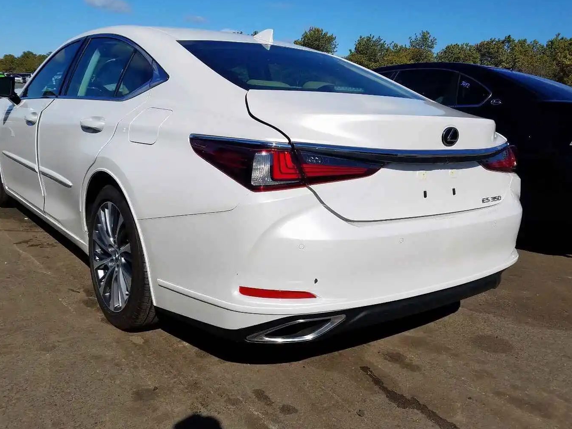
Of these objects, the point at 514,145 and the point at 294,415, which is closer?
the point at 294,415

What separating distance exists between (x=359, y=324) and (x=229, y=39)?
1.89 meters

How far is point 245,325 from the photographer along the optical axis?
86.2 inches

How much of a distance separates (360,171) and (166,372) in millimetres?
1321

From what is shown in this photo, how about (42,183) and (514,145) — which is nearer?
(42,183)

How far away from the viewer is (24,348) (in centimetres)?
275

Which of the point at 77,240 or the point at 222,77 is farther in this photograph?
the point at 77,240

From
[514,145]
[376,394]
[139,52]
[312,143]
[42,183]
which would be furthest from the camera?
[514,145]

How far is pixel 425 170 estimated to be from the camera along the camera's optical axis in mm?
2394

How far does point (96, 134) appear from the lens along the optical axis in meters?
3.02

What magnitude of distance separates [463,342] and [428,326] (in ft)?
0.83

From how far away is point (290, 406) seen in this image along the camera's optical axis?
2383 millimetres

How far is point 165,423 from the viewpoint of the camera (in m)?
2.22

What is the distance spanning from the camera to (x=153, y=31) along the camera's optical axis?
3133 mm

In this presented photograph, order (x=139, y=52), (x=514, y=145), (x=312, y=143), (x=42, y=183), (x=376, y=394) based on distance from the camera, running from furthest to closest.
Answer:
1. (x=514, y=145)
2. (x=42, y=183)
3. (x=139, y=52)
4. (x=376, y=394)
5. (x=312, y=143)

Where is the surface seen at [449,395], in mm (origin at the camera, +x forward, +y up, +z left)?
(2543, -830, -748)

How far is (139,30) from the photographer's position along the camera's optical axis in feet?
10.5

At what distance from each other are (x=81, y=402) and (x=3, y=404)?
12.4 inches

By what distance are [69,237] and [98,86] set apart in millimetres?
998

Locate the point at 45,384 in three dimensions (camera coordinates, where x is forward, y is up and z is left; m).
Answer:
(2.44, -0.76, 1.08)

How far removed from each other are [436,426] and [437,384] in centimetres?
35

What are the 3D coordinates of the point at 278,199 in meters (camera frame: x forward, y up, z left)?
(2.08, 0.06, 0.03)

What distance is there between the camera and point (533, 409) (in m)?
2.47
